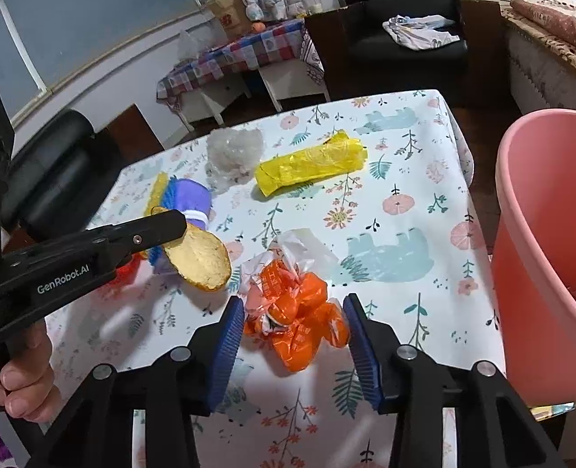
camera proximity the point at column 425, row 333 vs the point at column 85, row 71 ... the point at column 425, row 333
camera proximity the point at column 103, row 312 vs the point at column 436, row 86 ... the point at column 103, row 312
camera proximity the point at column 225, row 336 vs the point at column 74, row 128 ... the point at column 225, row 336
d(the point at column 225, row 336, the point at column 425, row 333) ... 3.7 inches
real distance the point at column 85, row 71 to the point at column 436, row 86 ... 80.7 inches
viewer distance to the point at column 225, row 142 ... 10.2 inches
